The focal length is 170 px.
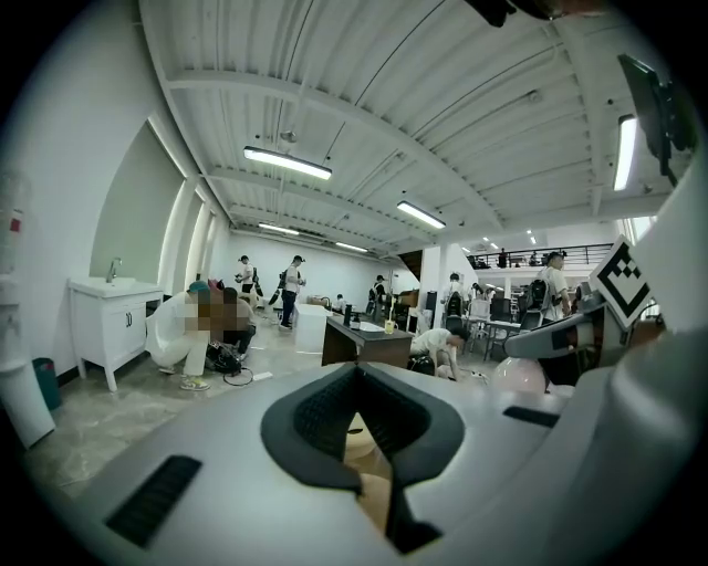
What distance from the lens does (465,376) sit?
6.434 ft

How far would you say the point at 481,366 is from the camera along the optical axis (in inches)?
90.37

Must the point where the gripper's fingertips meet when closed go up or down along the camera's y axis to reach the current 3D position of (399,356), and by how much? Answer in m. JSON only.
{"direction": "down", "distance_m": 0.529}

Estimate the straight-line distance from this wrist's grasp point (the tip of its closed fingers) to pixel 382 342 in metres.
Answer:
1.089

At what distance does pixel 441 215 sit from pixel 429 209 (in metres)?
0.343

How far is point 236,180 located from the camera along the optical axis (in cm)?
232.0

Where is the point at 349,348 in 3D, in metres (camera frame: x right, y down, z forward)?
(-0.051, 0.767, 1.820)

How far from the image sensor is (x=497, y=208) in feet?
7.829

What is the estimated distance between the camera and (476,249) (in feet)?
13.732

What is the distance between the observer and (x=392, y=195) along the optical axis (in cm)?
283.0

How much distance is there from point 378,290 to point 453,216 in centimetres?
256.1

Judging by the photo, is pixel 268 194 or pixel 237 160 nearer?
pixel 237 160

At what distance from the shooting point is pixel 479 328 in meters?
3.521

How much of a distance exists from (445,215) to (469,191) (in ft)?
3.768

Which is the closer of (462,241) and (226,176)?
(226,176)

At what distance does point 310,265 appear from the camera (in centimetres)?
472.4

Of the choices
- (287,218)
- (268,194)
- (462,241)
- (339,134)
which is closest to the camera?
(339,134)

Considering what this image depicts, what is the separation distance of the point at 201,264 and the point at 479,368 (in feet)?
20.492

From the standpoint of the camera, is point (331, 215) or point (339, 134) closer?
point (339, 134)

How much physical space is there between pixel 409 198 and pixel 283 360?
11.026ft

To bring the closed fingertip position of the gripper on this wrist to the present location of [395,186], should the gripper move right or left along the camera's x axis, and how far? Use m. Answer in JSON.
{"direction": "right", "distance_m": 0.696}

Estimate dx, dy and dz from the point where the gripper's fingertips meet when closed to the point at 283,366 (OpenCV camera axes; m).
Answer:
(-0.867, 0.999, 1.738)

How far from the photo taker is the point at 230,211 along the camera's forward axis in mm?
3601

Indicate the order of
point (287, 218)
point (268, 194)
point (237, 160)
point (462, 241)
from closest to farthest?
point (237, 160), point (268, 194), point (462, 241), point (287, 218)

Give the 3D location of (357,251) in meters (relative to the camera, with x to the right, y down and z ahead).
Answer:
(0.133, -0.925, 5.109)

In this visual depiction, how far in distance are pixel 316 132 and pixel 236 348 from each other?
289.5 cm

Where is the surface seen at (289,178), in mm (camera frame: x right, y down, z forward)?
(-1152, -1850, 2623)
